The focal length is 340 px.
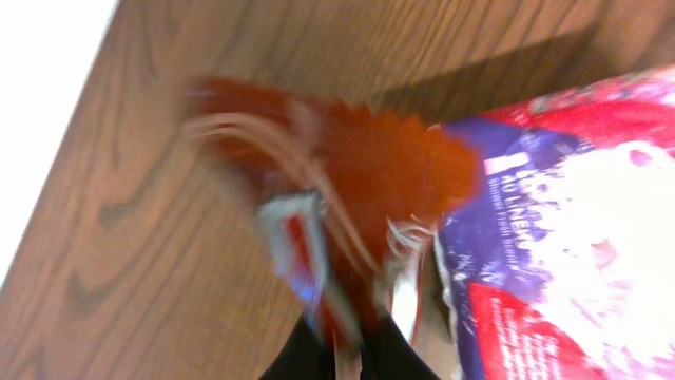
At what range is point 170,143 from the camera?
0.818 ft

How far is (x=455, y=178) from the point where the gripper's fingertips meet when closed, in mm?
84

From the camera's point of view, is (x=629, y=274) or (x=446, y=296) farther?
(x=446, y=296)

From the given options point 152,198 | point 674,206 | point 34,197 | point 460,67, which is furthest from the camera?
point 34,197

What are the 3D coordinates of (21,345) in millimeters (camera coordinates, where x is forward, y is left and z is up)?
(287, 264, -132)

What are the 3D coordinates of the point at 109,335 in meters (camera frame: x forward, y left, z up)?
(0.264, 0.175, -0.114)

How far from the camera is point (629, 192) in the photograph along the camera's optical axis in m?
0.126

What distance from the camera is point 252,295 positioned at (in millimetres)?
232

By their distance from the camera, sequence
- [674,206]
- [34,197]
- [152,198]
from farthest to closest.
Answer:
1. [34,197]
2. [152,198]
3. [674,206]

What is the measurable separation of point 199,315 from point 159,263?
0.049 metres

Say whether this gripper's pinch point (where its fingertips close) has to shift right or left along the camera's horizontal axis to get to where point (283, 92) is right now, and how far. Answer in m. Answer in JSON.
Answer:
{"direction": "left", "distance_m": 0.034}

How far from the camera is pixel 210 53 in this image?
0.240m

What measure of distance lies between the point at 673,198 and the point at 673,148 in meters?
0.018

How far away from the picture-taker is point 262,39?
231 millimetres

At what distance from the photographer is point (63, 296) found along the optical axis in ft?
0.904

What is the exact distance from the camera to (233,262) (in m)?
0.236

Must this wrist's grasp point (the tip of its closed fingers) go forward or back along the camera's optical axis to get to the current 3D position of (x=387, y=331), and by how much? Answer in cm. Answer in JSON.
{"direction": "back", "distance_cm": 2.9}

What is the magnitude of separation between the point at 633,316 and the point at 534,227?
0.046 meters

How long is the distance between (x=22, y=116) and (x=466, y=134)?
11.54 inches

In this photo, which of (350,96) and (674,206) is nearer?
(674,206)

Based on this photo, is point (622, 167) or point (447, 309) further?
point (447, 309)

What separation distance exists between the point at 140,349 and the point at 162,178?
5.14 inches

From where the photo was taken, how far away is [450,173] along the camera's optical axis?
148 mm

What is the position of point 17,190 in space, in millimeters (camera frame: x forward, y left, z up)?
(262, 245, -1)

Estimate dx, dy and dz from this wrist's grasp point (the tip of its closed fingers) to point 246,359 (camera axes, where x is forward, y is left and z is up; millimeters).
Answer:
(139, 60, -82)

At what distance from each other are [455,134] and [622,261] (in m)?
0.079

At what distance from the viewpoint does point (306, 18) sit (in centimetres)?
22.3
